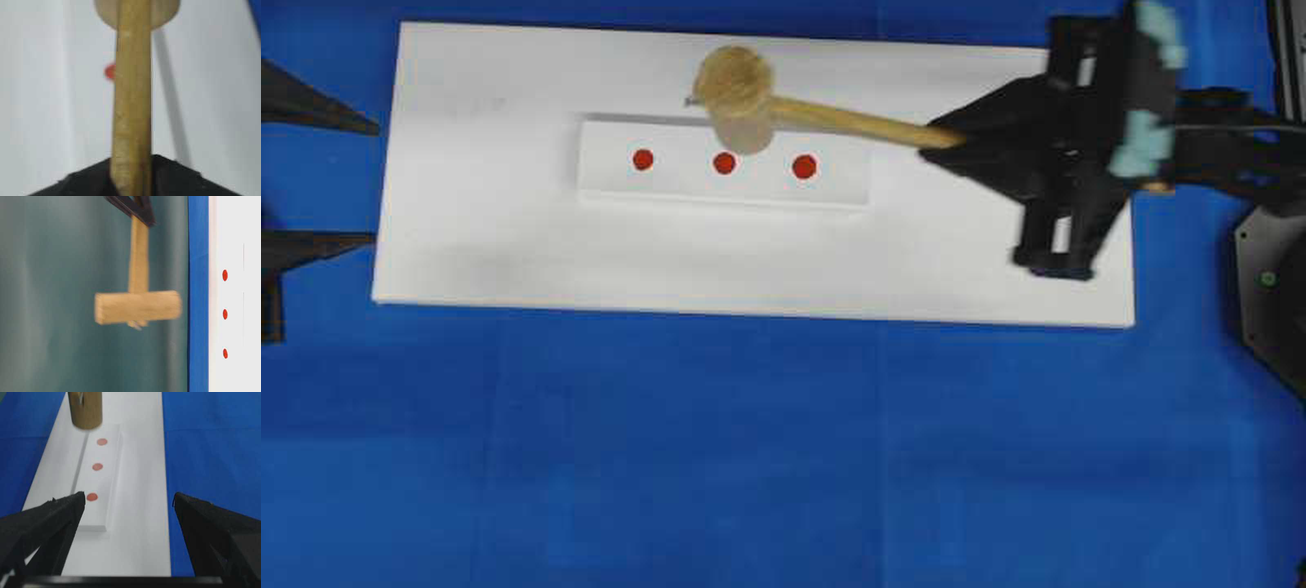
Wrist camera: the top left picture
From the camera's viewpoint, the closer of point x=135, y=176 and point x=46, y=116 is point x=135, y=176.
Of the two, point x=11, y=153 and the slim handle at x=132, y=97, the one nearest the camera is the slim handle at x=132, y=97.
From where the picture was taken, point x=212, y=42 is about 40.3 cm away.
The range offset of point x=93, y=58 beyond point x=91, y=177 is 26.7 cm.
